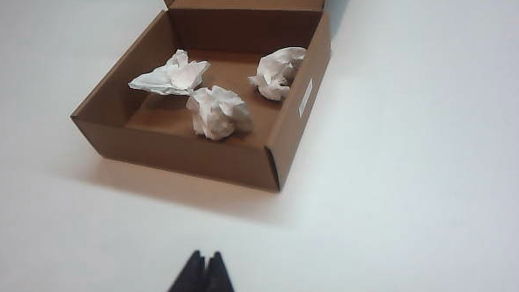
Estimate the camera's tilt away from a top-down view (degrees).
roughly 40°
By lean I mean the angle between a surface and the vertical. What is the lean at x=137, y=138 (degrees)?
roughly 0°
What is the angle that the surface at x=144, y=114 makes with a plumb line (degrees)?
roughly 89°
